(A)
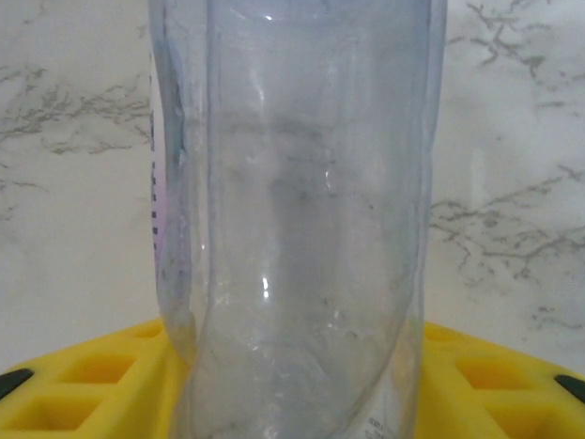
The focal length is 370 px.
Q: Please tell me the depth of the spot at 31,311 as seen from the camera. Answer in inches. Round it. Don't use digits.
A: five inches
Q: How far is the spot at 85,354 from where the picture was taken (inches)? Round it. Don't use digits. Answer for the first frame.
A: three inches
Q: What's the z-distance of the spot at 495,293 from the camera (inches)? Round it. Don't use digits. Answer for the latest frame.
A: four inches
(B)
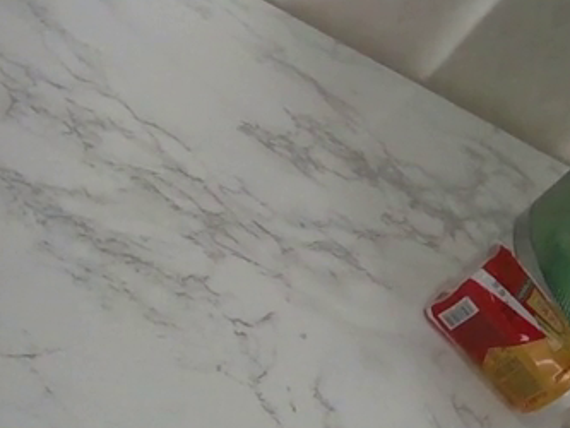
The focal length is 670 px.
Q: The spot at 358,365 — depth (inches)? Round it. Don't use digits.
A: fourteen inches
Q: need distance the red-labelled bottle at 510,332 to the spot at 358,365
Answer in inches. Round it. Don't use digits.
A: four inches
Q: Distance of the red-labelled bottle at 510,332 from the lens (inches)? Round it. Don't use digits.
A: fifteen inches
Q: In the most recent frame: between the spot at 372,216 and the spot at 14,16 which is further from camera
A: the spot at 372,216
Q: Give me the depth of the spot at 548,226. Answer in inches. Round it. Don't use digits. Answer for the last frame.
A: twenty-one inches
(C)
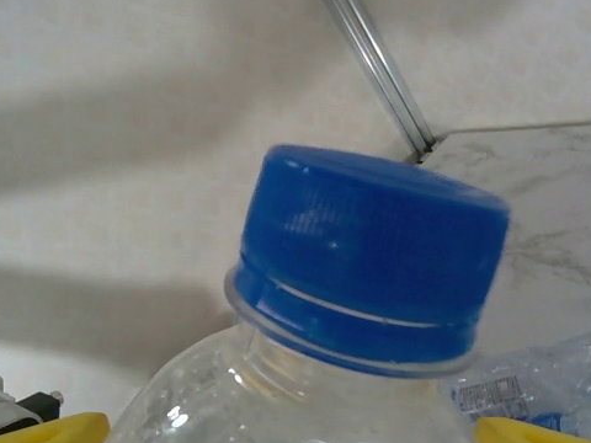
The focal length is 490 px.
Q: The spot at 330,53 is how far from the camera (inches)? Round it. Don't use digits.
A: twenty-nine inches
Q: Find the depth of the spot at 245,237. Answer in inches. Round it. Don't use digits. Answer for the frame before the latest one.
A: fifteen inches
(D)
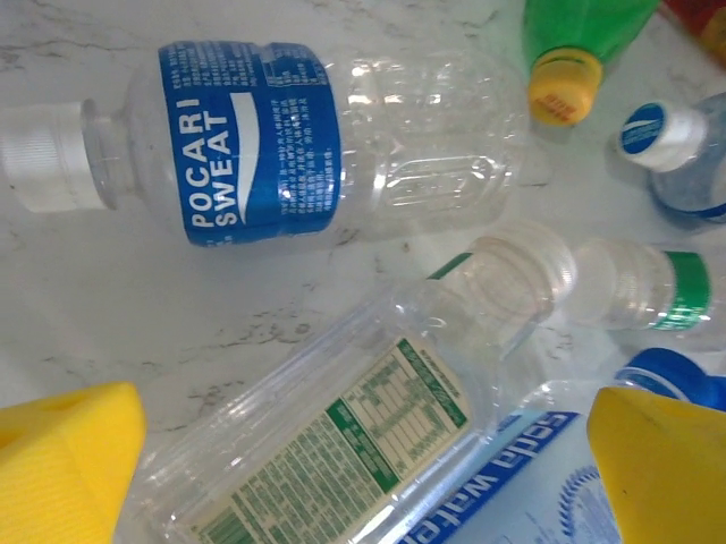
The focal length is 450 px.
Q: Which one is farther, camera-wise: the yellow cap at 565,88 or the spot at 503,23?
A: the spot at 503,23
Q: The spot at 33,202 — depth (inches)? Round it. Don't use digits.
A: five inches
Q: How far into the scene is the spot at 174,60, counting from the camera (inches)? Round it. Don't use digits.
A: five inches
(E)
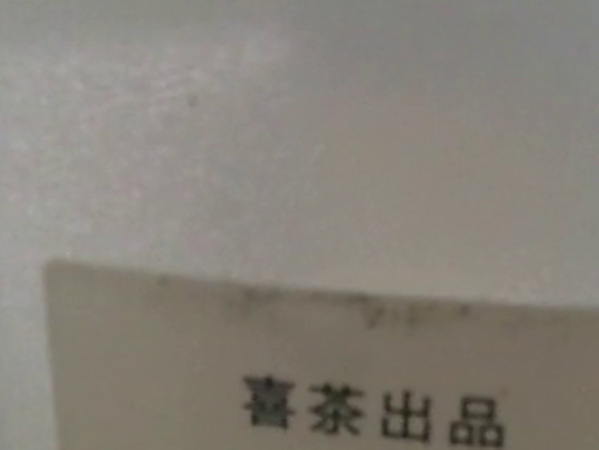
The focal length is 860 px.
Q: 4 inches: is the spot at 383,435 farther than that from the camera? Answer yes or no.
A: no
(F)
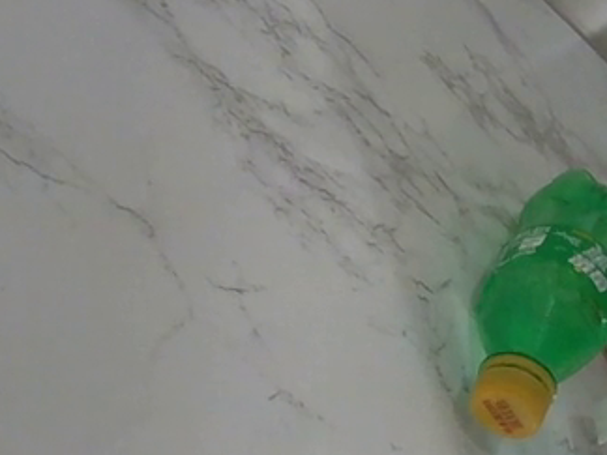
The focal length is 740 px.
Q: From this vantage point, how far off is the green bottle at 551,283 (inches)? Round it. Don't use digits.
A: twelve inches
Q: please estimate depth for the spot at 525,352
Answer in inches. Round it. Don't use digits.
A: twelve inches
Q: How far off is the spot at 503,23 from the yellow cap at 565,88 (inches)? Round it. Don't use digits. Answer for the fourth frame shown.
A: three inches
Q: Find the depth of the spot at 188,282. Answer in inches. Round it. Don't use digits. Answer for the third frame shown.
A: twenty-six inches
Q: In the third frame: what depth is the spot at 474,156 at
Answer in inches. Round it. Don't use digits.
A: twenty-six inches
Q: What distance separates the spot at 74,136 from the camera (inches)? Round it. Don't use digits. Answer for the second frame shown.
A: fourteen inches
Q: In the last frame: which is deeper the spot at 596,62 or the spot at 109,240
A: the spot at 596,62
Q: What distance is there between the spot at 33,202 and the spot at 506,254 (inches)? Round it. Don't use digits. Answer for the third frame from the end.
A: six inches
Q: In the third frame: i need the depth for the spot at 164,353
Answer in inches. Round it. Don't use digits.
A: twenty-six inches
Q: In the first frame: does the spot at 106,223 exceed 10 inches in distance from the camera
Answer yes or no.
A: no
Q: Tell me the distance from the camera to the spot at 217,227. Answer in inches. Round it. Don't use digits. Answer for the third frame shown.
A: twenty-seven inches
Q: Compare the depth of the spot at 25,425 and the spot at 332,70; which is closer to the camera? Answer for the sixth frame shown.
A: the spot at 25,425
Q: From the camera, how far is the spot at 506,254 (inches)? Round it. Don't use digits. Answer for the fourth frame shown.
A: six inches
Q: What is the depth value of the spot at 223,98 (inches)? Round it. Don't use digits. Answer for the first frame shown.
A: four inches
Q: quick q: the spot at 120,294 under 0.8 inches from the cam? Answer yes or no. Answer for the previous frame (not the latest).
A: no
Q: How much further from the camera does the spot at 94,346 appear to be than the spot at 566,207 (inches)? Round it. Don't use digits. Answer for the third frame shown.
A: five inches
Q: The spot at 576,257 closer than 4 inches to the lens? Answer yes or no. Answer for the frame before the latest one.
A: yes
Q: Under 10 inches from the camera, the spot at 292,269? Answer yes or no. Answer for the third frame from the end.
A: yes
